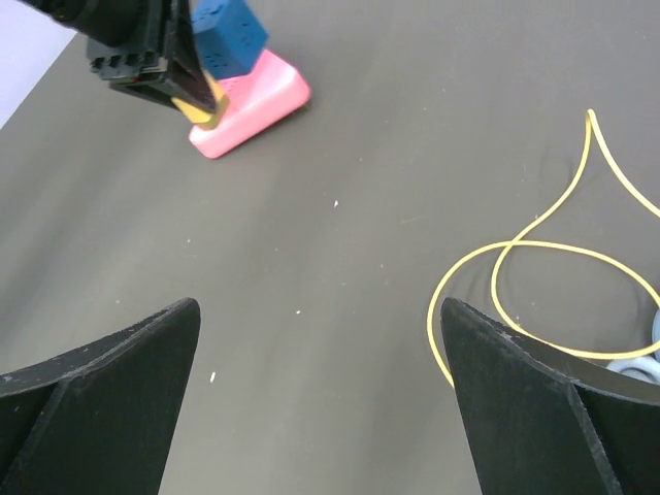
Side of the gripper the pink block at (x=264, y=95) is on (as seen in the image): left
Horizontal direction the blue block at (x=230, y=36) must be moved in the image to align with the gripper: right.
